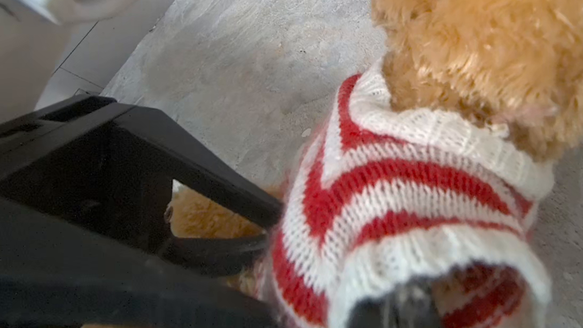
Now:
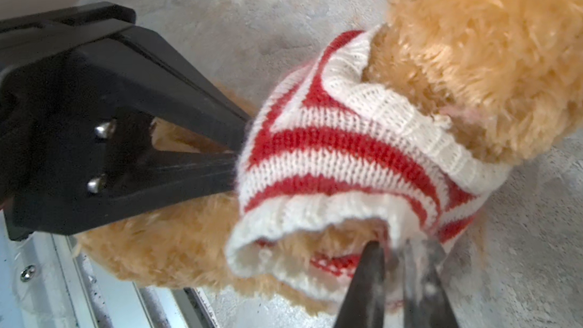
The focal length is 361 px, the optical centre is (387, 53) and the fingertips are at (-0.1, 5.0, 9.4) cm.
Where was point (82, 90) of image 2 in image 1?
[92, 181]
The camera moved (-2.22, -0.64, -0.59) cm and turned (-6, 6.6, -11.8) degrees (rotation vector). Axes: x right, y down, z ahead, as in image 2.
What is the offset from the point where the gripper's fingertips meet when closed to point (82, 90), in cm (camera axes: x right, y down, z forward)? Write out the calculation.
In image 1: (92, 181)
Lens distortion: small
Without the rotation = (92, 181) rotated by (6, -6.6, 11.8) degrees = (5, 80)
Parallax in x = 5 − 82 = -77 px
Pixels from centre = 5 − 387 = -382 px
Depth = (focal length × move right − pixels from centre × move ahead) ÷ parallax = (361 × (-2.22) − (-382) × (-0.59)) ÷ (-77) = (-801.42 − 225.38) ÷ (-77) = -1026.8 ÷ (-77) = 13.3 cm
Right of the camera ≈ -11.2 cm
Down from the camera ≈ 1.2 cm
Offset = (right, down, depth) − fingertips = (-11.2, 1.2, 13.3) − (-0.1, 5.0, 9.4) = (-11.1, -3.8, 3.9) cm
Between the fingers? no
